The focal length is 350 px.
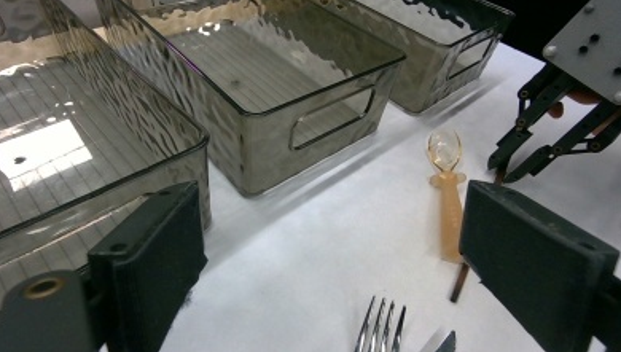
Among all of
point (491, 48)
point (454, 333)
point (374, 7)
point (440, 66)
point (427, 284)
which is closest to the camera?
point (454, 333)

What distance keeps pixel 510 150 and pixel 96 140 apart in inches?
13.10

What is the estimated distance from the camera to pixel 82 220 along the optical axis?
146 millimetres

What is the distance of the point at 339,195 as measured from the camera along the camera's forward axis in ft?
0.870

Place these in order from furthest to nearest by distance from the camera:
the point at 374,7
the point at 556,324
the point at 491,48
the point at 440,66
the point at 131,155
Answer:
1. the point at 374,7
2. the point at 491,48
3. the point at 440,66
4. the point at 131,155
5. the point at 556,324

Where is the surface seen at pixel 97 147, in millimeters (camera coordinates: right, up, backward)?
(-162, 22, -259)

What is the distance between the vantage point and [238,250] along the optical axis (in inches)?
8.68

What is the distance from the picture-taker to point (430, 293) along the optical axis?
0.720 feet

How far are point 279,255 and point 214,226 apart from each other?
48 millimetres

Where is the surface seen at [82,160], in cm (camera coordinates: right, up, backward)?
(-16.7, 1.2, -24.8)

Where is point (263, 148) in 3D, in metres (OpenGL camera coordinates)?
(-0.030, 0.017, -0.221)

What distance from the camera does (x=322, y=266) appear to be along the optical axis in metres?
0.222

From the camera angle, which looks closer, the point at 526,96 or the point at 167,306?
the point at 167,306

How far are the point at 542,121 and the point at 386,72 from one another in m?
0.229

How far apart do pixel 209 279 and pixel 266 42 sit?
29.2cm

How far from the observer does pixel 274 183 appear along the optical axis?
10.10 inches

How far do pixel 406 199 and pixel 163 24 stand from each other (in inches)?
12.78

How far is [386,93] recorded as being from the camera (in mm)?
285

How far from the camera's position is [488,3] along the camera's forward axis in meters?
0.394

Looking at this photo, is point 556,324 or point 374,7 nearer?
point 556,324

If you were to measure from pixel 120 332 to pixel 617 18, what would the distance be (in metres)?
0.297

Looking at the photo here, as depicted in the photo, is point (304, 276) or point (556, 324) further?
point (304, 276)

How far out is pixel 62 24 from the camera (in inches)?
10.91
